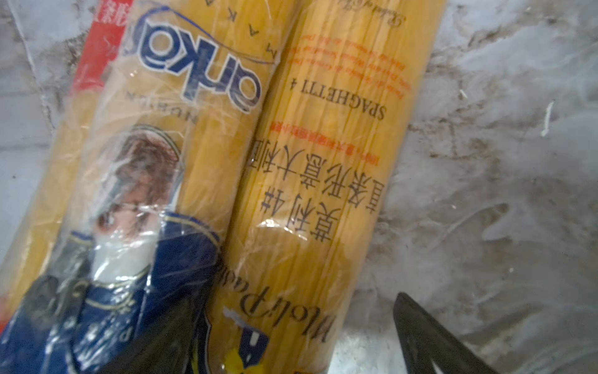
Q: Which is closest to the camera between the surface at (458,79) and the surface at (278,31)?
A: The surface at (278,31).
Q: Which is nearer to the camera, would you say: the surface at (468,14) or the surface at (224,62)?
A: The surface at (224,62).
Q: the camera and the surface at (282,185) more than 20cm apart?
A: No.
Q: Camera distance of the orange-lettered pack at (323,162)?
A: Roughly 9.1cm.
Q: How far off is the surface at (167,288) from whoever took this picture?
A: Roughly 8.3cm.
Q: Find the distance between the surface at (110,319) and the camera.
A: Roughly 7.6cm.
Q: Could you work out the distance between the surface at (468,14) and the orange-lettered pack at (323,162)?
A: Roughly 12.2cm.
